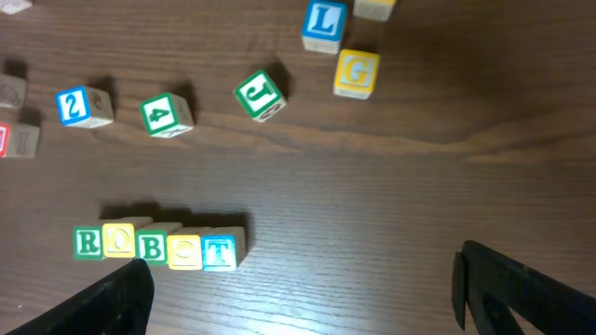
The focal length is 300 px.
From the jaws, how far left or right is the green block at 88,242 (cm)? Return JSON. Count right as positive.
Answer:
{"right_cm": -18.5}
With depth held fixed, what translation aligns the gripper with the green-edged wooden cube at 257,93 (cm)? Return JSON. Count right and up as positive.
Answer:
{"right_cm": -3.2, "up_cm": 2.3}
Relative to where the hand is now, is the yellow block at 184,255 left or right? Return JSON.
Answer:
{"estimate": "left"}
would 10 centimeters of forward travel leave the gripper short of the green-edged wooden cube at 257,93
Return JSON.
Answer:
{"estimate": true}
